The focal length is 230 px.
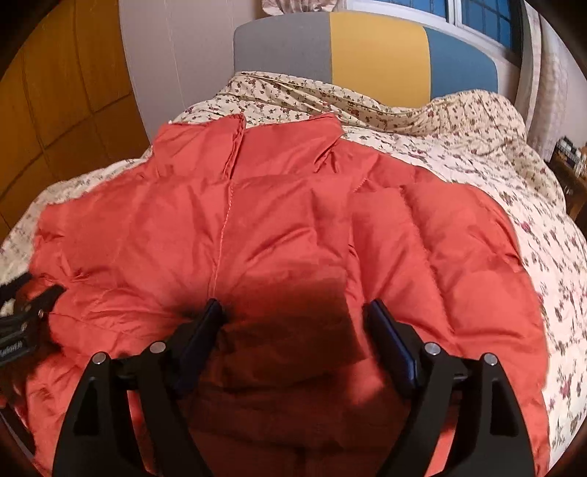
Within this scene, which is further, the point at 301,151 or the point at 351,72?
the point at 351,72

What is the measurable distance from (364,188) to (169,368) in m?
0.168

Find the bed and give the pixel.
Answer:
[477, 154]

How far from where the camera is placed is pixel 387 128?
2.170 feet

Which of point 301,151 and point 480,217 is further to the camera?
point 301,151

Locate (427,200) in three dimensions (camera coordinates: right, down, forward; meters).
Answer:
(0.092, -0.032, 0.133)

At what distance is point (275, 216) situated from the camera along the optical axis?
0.407 feet

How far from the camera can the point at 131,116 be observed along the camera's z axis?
1.085m

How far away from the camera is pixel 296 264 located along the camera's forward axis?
108 millimetres

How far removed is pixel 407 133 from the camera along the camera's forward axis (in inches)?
25.84

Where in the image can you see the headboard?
[367, 55]

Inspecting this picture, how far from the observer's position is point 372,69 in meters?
0.590

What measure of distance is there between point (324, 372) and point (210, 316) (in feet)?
0.176

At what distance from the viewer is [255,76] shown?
667 mm

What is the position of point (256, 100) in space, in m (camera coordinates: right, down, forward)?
(-0.137, -0.550, 0.714)

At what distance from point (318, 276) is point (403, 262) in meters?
0.052

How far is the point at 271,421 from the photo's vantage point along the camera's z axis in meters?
0.069

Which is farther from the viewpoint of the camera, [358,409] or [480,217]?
[480,217]

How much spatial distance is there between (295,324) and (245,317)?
0.024 meters

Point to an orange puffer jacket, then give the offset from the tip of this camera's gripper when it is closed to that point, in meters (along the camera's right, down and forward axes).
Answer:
[286,228], offset (-0.005, -0.046, -0.010)
